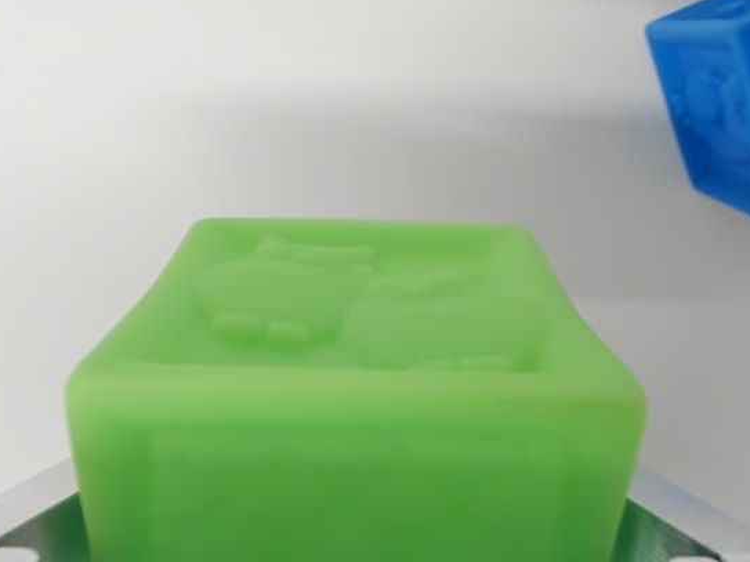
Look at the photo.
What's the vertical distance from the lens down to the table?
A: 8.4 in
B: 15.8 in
A
